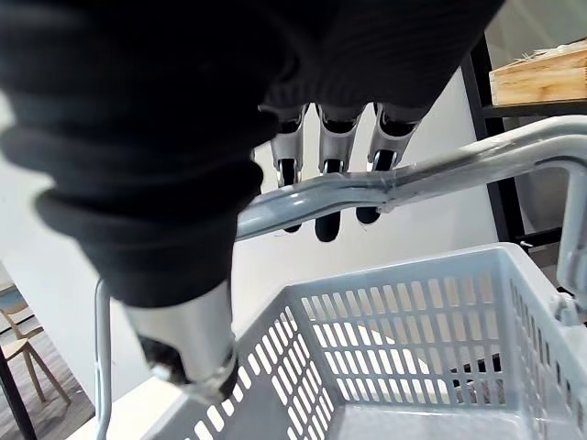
From where the camera stands, is the spot at (463, 287) or the spot at (350, 291) closer? spot at (463, 287)
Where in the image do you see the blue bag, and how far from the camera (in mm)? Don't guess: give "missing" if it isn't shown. missing
